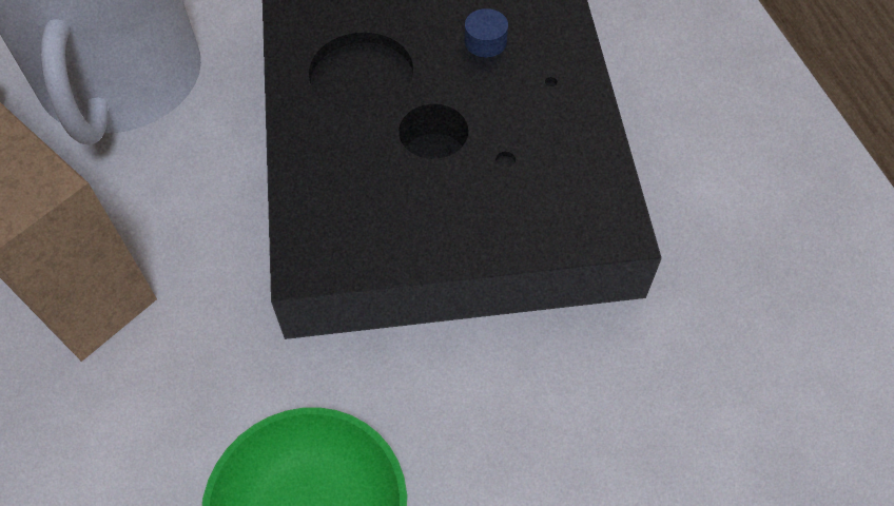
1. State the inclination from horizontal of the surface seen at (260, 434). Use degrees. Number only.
65
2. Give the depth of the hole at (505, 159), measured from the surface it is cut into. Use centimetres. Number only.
0.3
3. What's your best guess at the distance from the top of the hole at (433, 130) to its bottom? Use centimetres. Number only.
2.3
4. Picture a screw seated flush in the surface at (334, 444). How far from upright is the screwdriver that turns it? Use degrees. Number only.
44
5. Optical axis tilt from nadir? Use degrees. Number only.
31
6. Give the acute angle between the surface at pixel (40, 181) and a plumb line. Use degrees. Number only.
90
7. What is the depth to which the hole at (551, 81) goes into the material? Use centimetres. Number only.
0.3
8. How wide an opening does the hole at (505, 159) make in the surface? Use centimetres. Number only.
0.9
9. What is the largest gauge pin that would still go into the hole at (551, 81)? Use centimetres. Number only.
0.6
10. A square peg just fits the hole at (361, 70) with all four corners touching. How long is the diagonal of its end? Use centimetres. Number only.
5.1
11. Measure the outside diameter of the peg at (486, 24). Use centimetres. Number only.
2.1
